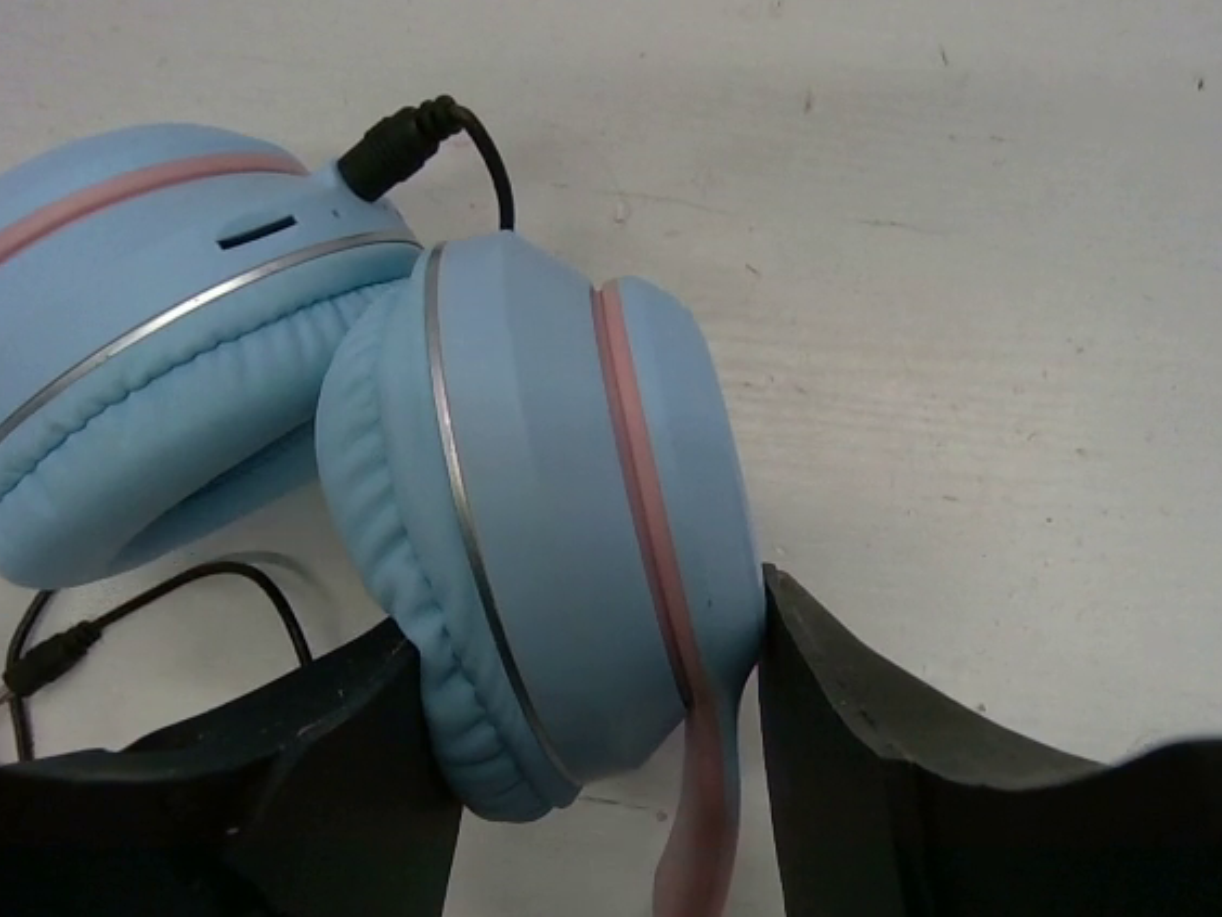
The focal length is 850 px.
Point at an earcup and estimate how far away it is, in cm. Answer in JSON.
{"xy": [382, 462], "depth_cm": 10.4}
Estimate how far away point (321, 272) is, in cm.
12.1
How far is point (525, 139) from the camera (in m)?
0.189
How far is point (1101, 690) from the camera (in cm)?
17.9
